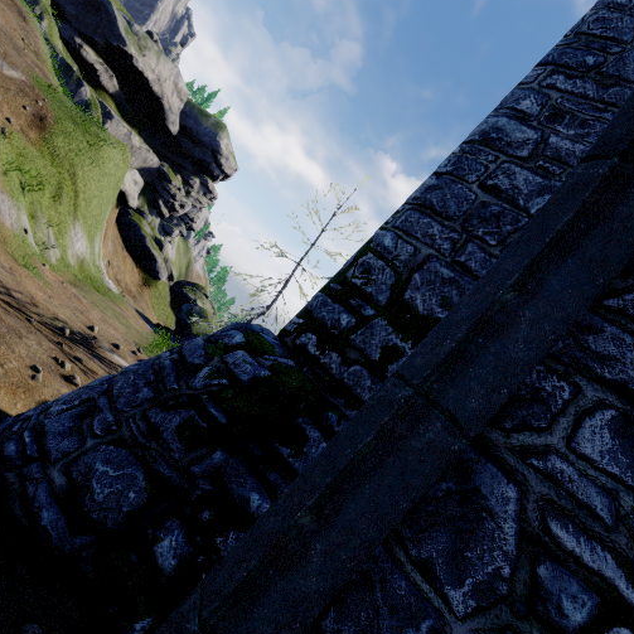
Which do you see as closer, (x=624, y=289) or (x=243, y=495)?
(x=624, y=289)

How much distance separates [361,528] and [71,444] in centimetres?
356

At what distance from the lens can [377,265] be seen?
5313mm

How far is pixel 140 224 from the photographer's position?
38688 millimetres

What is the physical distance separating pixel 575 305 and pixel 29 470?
4743 millimetres

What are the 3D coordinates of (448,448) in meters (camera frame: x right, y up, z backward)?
(0.58, -0.58, -1.77)

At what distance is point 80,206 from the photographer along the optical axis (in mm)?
20210

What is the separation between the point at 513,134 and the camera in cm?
548

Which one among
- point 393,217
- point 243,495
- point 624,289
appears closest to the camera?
point 624,289

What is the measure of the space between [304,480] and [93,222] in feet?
80.7

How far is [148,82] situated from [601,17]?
7288 centimetres

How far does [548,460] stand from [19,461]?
182 inches

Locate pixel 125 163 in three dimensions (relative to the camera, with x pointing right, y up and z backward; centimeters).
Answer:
(-1308, 1049, -2782)

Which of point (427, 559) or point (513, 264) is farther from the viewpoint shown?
point (513, 264)

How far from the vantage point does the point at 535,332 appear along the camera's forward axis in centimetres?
181

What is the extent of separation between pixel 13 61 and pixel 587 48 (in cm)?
2377

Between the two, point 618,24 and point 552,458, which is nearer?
point 552,458

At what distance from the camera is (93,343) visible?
1050 centimetres

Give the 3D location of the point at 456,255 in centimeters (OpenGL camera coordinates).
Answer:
(174, 76, -502)

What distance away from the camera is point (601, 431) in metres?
1.71

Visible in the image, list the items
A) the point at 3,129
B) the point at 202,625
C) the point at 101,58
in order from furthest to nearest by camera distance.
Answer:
1. the point at 101,58
2. the point at 3,129
3. the point at 202,625

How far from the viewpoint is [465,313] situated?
194 centimetres

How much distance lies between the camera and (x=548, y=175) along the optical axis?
5068mm
